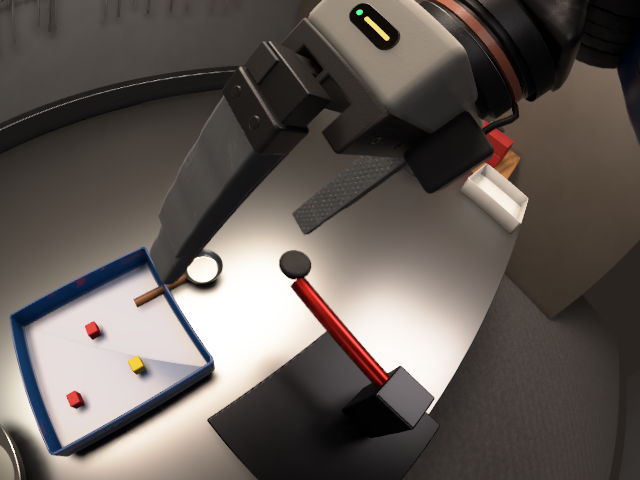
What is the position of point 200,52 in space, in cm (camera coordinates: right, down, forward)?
(-112.7, -176.8, 211.4)

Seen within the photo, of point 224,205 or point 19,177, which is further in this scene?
point 19,177

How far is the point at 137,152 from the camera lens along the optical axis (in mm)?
594

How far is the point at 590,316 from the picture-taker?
6.967ft

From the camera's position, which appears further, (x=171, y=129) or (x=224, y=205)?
(x=171, y=129)

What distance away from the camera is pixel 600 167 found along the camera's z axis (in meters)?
1.232

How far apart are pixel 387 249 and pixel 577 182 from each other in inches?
75.52

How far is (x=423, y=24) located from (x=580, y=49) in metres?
0.116

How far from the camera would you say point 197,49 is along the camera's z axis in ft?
6.785

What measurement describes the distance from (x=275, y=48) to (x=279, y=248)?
1.520ft

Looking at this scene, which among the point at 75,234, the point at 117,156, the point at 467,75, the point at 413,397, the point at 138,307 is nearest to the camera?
the point at 467,75

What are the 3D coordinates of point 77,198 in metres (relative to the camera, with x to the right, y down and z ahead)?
(-0.519, -0.089, 0.449)

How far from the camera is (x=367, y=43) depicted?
2.55 inches

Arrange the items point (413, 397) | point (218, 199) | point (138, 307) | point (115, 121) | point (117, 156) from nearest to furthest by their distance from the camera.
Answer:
point (218, 199), point (413, 397), point (138, 307), point (117, 156), point (115, 121)

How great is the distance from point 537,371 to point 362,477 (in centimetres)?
204.7

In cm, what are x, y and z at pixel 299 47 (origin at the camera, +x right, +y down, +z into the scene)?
(-0.7, -6.2, 7.7)

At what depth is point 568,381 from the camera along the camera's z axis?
4.815 ft

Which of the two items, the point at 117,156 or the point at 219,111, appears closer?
the point at 219,111

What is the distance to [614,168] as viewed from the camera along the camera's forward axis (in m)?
1.148

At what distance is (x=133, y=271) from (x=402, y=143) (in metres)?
0.454

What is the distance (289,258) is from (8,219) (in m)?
0.650

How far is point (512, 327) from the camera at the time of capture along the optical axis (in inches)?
67.30

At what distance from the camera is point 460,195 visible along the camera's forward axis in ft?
2.889
